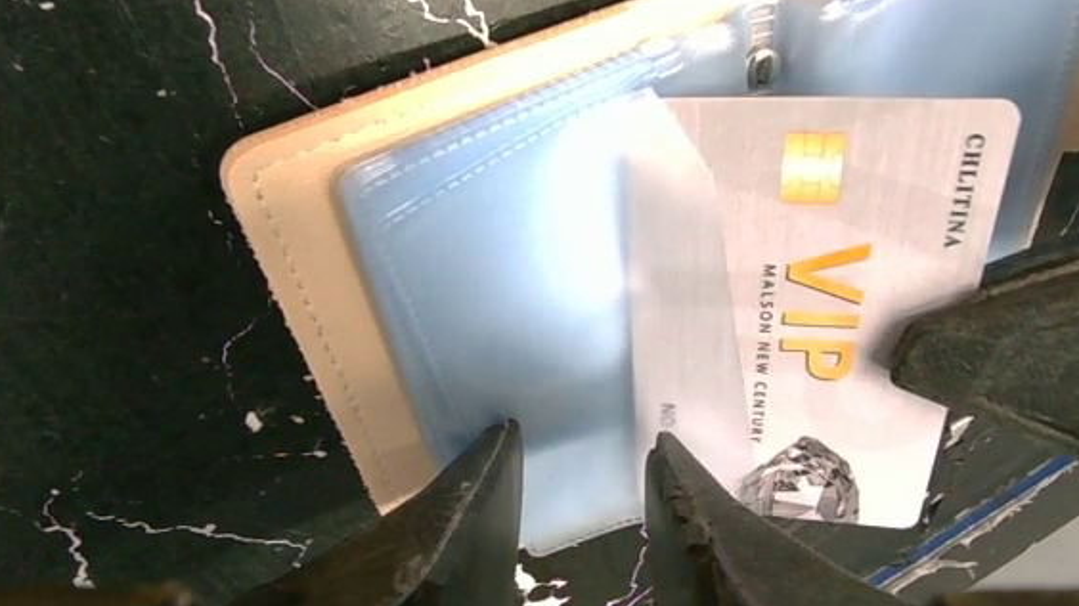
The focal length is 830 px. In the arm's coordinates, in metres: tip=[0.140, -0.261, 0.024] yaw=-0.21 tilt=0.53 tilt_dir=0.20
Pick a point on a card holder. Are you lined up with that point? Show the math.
Card holder: at (483, 207)
Where the gripper would land: (576, 438)
Gap right in the image ≈ -0.014 m
Gap up in the image ≈ 0.050 m
Image right, in the arm's axes = (cos(yaw), sin(yaw)) = (cos(-0.21), sin(-0.21)) = (0.978, -0.208)
Image up, in the arm's axes = (-sin(yaw), cos(yaw)) = (0.208, 0.978)
Move = gap right * image right + gap up * image up = -0.014 * (0.978, -0.208) + 0.050 * (0.208, 0.978) = (-0.003, 0.052) m
New position = tip + move = (0.140, -0.261) + (-0.003, 0.052) = (0.137, -0.209) m
Distance to move = sqrt((-0.003)^2 + 0.052^2) = 0.052 m
Lined up (within 0.02 m)? 0.052 >= 0.02, so no
